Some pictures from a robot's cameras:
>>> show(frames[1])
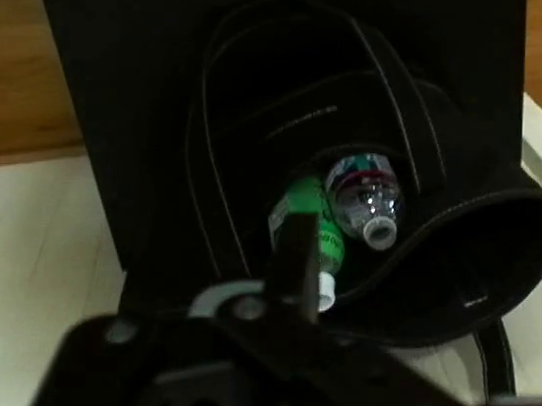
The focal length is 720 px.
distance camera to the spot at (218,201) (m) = 0.661
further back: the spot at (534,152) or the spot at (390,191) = spot at (534,152)
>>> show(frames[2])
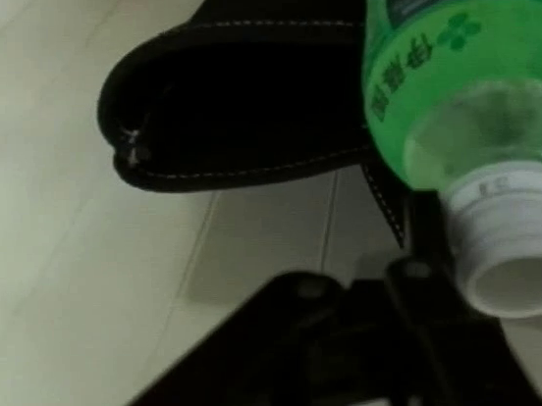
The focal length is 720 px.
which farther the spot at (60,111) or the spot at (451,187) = spot at (60,111)
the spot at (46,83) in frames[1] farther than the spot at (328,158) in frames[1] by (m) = 0.631
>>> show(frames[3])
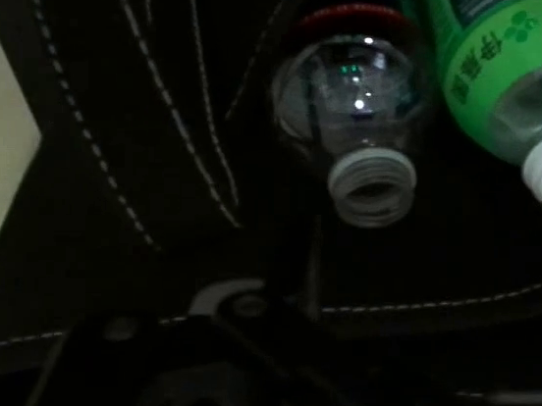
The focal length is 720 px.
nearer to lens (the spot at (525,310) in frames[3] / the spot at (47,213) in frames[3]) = spot at (525,310) in frames[3]
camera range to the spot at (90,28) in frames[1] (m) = 0.824
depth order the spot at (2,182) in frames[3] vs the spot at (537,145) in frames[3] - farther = spot at (2,182) in frames[3]
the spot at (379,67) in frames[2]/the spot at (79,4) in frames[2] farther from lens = spot at (79,4) in frames[2]
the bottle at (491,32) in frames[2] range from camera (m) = 0.160
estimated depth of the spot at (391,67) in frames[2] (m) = 0.174
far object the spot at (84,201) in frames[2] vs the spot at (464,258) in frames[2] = spot at (84,201) in frames[2]
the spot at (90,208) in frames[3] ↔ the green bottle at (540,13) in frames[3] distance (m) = 0.191
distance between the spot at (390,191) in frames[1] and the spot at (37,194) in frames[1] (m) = 0.823
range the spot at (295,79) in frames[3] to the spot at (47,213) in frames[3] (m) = 0.128
